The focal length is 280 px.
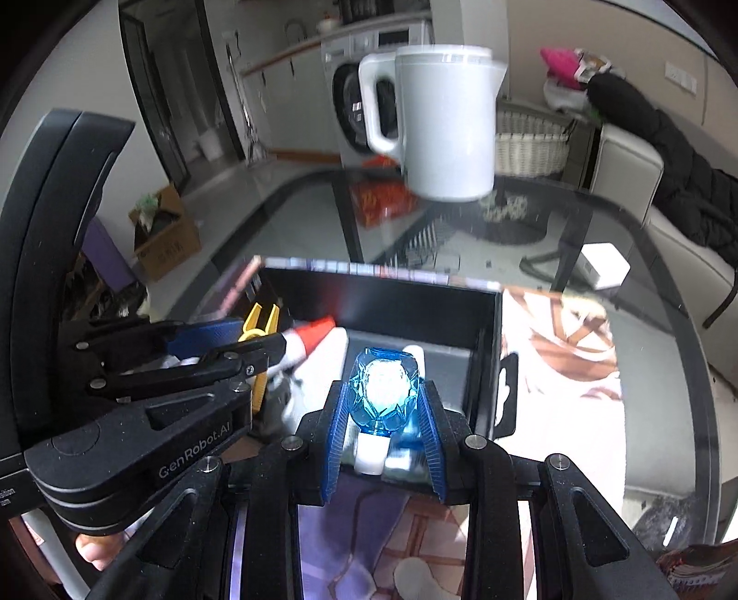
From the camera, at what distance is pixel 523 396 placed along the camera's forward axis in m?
0.19

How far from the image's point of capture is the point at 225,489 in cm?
6.1

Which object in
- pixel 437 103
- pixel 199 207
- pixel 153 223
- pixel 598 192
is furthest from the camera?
pixel 199 207

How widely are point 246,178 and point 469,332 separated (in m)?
2.21

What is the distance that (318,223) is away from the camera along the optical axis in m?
0.38

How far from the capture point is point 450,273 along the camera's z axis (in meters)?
0.28

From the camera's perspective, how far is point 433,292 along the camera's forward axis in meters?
0.17

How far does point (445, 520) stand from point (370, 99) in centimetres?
49.1

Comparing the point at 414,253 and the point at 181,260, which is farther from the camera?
the point at 181,260

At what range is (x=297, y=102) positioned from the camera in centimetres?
138.9

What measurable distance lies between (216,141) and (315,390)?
3635 mm

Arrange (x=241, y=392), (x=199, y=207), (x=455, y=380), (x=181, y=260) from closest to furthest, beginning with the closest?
(x=241, y=392) → (x=455, y=380) → (x=181, y=260) → (x=199, y=207)

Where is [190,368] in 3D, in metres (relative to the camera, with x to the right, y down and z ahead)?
(-0.077, 0.019, 0.094)

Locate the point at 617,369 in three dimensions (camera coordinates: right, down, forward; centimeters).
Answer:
(20.9, 4.3, 18.3)

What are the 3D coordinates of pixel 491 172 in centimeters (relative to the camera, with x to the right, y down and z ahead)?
(16.3, -21.9, 35.9)

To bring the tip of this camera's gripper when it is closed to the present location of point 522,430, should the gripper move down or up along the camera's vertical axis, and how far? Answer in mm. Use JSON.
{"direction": "down", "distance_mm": 42}

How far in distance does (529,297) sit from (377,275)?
15.8 centimetres

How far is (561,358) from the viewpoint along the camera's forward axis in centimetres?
20.1

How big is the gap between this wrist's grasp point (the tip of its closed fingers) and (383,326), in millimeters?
94

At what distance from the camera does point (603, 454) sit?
14.5cm

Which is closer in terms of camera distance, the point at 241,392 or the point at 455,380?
the point at 241,392

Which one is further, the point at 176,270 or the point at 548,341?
the point at 176,270

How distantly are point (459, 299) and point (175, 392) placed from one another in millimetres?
159

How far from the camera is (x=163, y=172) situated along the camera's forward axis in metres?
1.08

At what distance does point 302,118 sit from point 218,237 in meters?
0.99

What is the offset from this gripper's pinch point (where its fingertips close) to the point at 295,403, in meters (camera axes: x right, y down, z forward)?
(-0.060, 0.020, 0.051)

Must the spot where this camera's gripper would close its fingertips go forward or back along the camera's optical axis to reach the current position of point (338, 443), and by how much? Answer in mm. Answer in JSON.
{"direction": "back", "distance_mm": 38}
